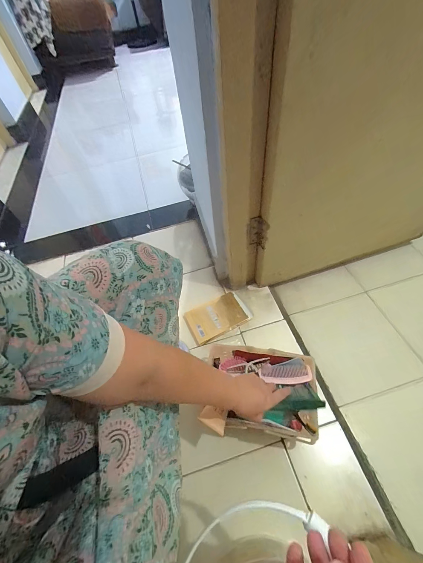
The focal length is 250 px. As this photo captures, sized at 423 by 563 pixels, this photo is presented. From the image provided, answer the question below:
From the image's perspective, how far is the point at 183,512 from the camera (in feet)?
1.830

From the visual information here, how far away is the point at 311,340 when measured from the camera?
808mm

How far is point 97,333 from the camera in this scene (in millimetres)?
252

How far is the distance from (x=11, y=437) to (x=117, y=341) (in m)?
0.111

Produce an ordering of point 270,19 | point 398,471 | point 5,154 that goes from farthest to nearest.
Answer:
1. point 5,154
2. point 398,471
3. point 270,19

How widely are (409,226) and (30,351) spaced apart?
1.032m

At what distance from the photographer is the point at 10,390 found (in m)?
0.186

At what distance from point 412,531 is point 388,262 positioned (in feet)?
2.562

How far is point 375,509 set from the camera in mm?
526

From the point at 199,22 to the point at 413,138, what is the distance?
517 mm

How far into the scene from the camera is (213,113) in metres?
0.570

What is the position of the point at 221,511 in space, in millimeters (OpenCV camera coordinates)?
(23, 514, 551)

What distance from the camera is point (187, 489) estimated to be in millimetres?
583

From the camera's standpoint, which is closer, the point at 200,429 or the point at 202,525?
the point at 202,525

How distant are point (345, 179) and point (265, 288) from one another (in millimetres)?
415

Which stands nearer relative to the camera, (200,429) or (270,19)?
(270,19)

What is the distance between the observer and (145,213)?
1212mm

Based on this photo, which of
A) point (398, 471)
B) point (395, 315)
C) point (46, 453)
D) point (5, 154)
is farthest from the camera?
point (5, 154)

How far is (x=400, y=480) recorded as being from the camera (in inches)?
23.10

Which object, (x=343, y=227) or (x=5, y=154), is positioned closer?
(x=343, y=227)

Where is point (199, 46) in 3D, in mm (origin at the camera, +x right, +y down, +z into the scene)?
(-22, -430, 451)

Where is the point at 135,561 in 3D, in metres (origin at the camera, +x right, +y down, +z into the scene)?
(-0.080, 0.295, 0.260)

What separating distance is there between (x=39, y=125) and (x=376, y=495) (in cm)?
289.5
